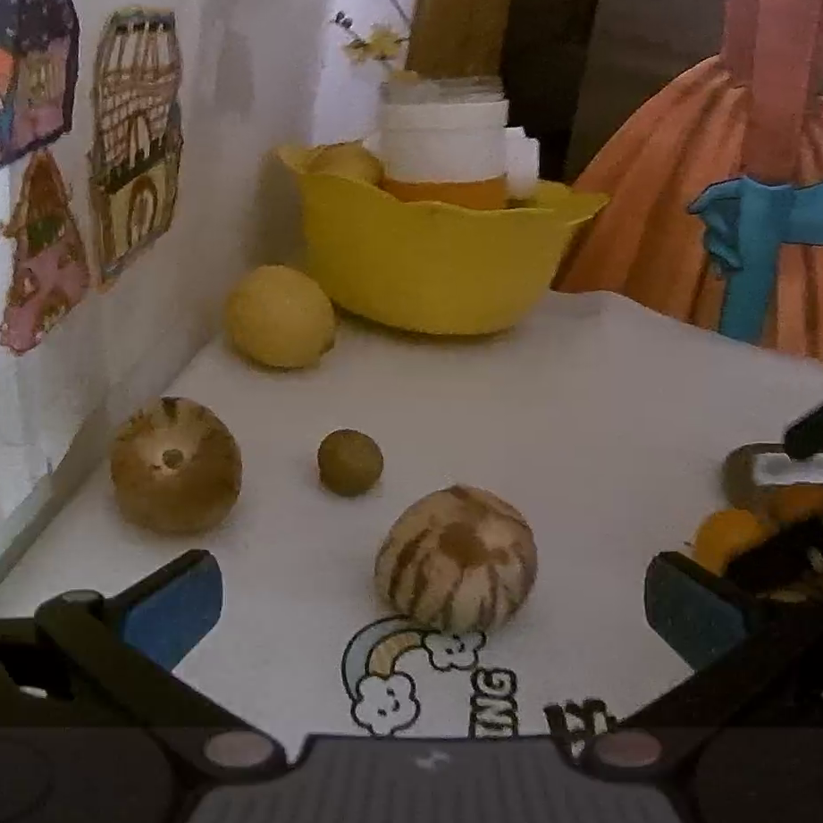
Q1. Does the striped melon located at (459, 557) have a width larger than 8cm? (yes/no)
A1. No.

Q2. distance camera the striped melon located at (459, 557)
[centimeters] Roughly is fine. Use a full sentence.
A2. From the viewpoint of this photo, the striped melon located at (459, 557) is 20cm away.

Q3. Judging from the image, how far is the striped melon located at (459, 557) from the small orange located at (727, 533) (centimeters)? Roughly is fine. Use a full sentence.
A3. The striped melon located at (459, 557) and the small orange located at (727, 533) sit about 12cm from each other.

